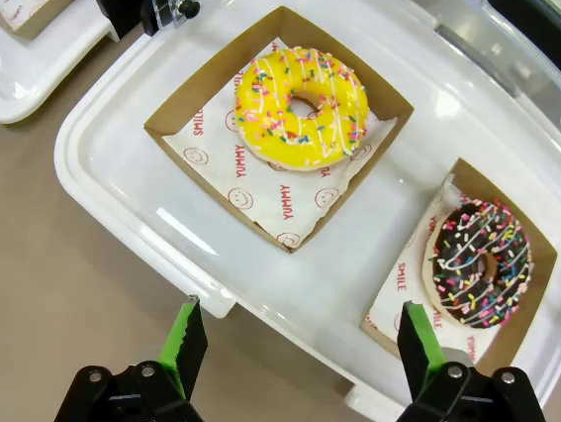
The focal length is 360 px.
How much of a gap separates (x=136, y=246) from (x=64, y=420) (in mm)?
153

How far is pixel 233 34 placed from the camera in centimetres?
26.5

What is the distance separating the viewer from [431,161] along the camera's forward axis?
0.270 m

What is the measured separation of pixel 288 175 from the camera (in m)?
0.249

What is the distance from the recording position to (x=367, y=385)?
220 mm

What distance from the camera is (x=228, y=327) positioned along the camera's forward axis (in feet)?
0.793

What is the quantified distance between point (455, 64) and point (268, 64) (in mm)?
180

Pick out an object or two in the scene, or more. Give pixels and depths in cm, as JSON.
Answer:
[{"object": "sprinkled chocolate donut", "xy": [481, 262], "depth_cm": 23.4}, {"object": "yellow donut", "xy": [302, 107], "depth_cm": 25.3}]

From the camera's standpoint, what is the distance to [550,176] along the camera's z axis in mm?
285

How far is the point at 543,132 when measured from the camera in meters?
0.283

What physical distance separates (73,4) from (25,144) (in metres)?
0.137

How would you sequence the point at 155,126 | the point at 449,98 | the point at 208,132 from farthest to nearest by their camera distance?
the point at 449,98
the point at 208,132
the point at 155,126

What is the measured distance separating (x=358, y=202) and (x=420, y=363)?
15.8 cm

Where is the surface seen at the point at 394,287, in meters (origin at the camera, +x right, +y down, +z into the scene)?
(0.083, 0.056, 0.250)

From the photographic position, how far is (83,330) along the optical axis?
0.752 feet

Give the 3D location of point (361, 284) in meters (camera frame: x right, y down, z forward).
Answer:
(0.057, 0.052, 0.247)

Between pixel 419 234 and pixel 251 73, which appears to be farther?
pixel 419 234

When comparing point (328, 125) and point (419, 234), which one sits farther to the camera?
point (419, 234)
